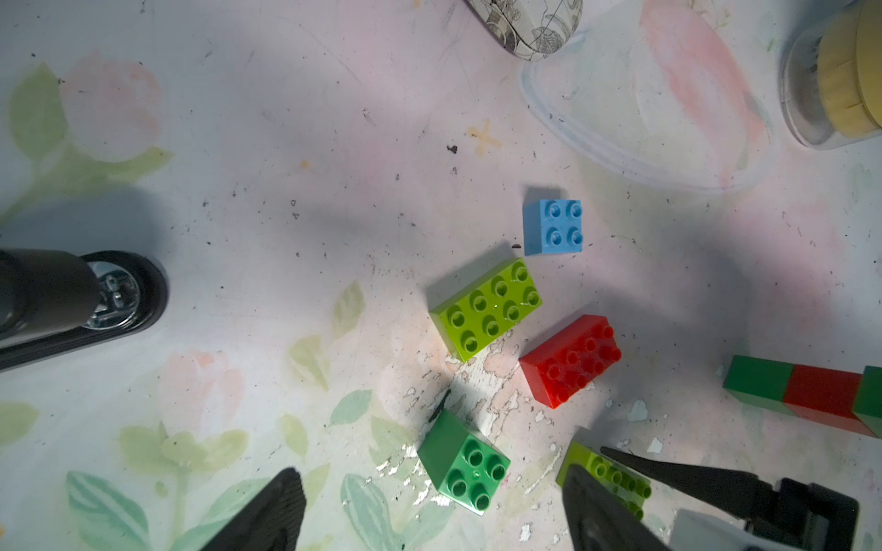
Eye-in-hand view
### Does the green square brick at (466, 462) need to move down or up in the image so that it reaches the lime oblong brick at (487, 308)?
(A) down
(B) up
(B)

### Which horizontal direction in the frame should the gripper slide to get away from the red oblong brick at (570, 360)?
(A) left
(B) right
(A)

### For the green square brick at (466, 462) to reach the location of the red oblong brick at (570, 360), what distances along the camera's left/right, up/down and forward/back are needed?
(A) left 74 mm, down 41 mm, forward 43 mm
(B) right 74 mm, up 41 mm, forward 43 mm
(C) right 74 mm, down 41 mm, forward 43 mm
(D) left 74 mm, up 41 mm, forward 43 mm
(B)

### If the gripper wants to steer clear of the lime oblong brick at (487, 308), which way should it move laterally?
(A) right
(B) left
(B)

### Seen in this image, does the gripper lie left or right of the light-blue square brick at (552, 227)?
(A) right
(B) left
(B)

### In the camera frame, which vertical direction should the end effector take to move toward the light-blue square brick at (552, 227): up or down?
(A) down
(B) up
(B)

